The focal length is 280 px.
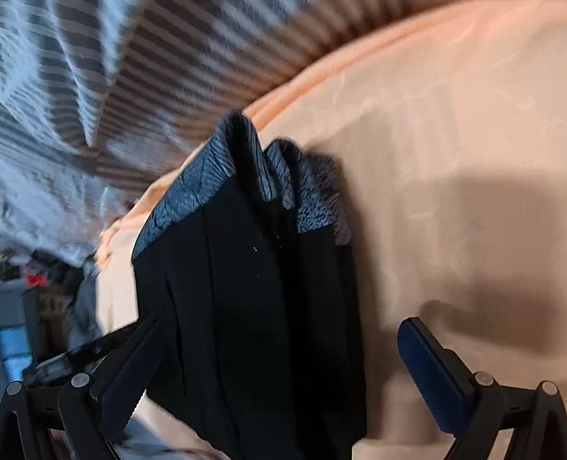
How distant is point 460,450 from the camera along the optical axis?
0.124ft

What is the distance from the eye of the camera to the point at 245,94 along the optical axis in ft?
0.661

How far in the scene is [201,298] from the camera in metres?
0.145

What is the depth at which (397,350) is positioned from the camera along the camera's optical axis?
132 mm

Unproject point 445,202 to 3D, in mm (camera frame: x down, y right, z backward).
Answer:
(-15, 80, -122)

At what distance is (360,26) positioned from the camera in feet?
0.461

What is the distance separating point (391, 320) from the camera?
0.136 metres

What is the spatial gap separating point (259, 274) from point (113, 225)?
47.4 centimetres

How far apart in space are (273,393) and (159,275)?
138 mm

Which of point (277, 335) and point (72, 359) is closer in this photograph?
point (277, 335)

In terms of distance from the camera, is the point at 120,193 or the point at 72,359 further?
the point at 120,193

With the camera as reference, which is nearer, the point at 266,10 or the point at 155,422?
the point at 266,10

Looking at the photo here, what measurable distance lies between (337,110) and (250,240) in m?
0.107

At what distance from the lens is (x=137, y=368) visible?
0.257 ft

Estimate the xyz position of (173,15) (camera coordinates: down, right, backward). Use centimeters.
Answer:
(-11.9, -6.0, -11.1)

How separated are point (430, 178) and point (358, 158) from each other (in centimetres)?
4.6

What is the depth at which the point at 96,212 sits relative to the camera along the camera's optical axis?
15.88 inches

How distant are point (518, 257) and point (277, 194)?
0.117 metres

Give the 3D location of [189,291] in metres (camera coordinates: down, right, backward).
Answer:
(0.036, -0.056, -0.156)

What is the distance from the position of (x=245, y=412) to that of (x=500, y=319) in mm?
129

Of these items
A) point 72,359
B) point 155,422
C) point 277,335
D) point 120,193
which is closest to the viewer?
point 277,335

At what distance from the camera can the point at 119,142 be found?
0.239 meters

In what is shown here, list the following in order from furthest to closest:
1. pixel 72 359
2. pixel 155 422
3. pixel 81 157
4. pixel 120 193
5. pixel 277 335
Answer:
pixel 155 422 → pixel 120 193 → pixel 81 157 → pixel 72 359 → pixel 277 335
